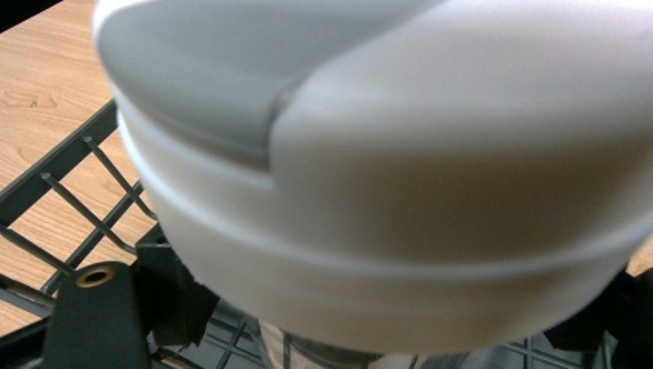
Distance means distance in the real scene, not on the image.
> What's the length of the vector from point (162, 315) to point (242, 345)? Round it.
11 cm
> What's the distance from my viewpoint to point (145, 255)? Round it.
7 cm
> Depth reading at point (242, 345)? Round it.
17 cm
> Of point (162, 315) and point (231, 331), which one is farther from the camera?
point (231, 331)
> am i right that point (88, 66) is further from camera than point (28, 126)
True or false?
true
